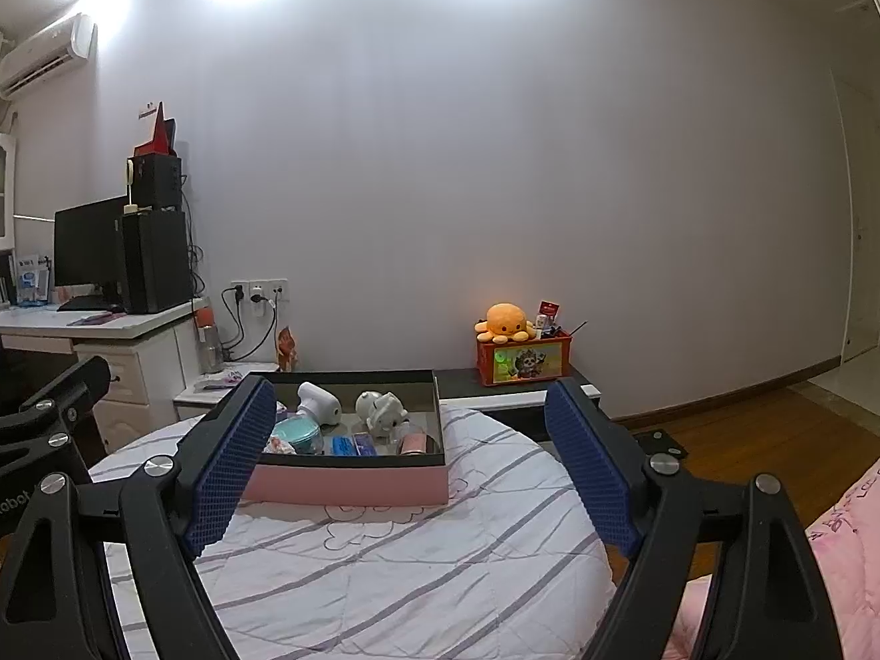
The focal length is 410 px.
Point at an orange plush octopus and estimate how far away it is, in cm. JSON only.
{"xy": [506, 323], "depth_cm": 138.8}
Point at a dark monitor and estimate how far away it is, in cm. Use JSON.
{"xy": [84, 232], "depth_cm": 139.7}
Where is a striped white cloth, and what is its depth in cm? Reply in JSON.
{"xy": [491, 587], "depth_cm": 23.5}
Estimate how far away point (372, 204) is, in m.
1.553
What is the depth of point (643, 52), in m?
1.463
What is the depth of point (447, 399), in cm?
131.3
